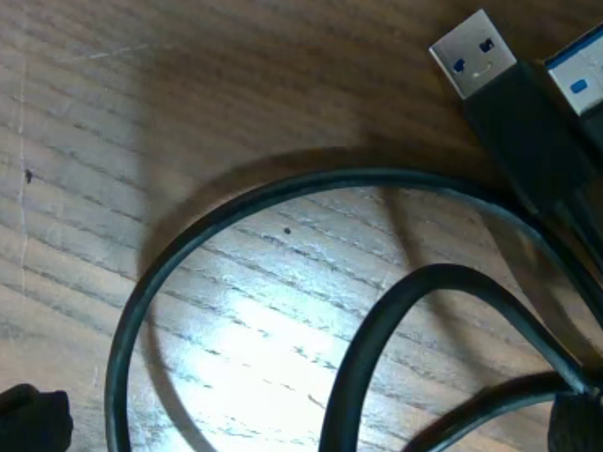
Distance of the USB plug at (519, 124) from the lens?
102 millimeters
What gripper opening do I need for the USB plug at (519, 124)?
14 millimeters
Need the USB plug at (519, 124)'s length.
41 millimeters
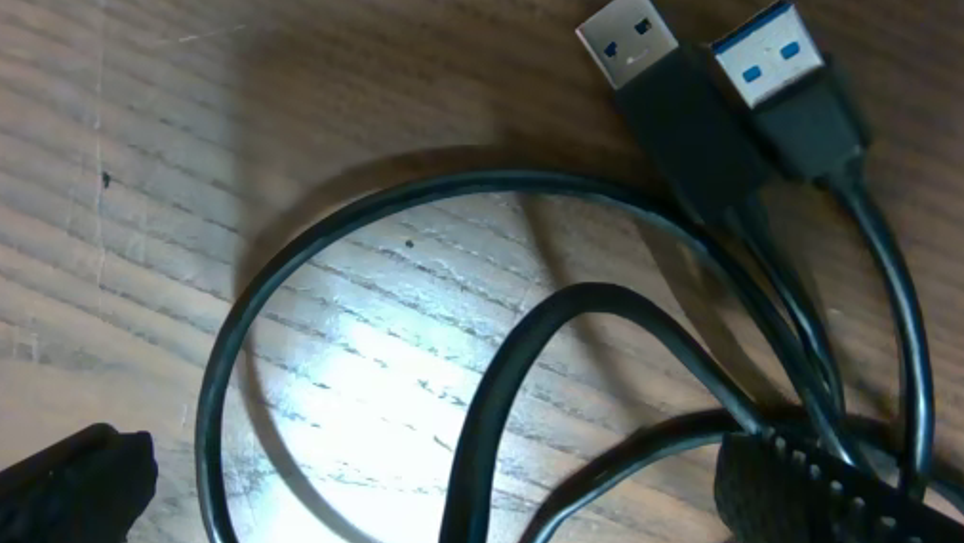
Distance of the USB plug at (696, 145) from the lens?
103 millimeters
